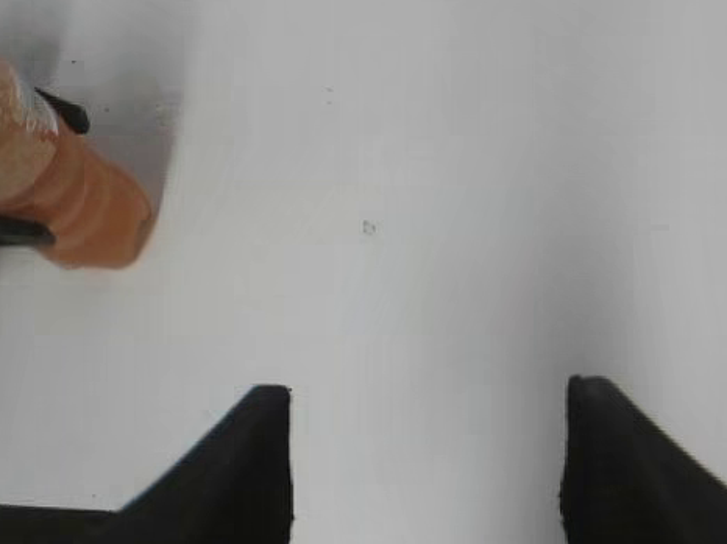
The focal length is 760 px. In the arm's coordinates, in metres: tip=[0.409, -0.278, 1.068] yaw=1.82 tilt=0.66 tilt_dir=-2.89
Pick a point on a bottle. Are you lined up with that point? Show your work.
Bottle: pixel (28, 155)
Going straight down, the gripper lands at: (421, 458)
Error right in the picture ≈ -0.159 m
Error up in the picture ≈ 0.122 m
Picture right, in the arm's axes = (cos(yaw), sin(yaw)) = (cos(1.82), sin(1.82)) = (-0.247, 0.969)
Picture up, in the arm's axes = (-sin(yaw), cos(yaw)) = (-0.969, -0.247)
Move = error right * picture right + error up * picture up = -0.159 * (-0.247, 0.969) + 0.122 * (-0.969, -0.247) = (-0.079, -0.184) m
Target = tip + move = (0.409, -0.278) + (-0.079, -0.184) = (0.330, -0.462) m
Distance to move = sqrt((-0.079)^2 + (-0.184)^2) = 0.200 m
Lined up (within 0.02 m)? 0.200 >= 0.02, so no
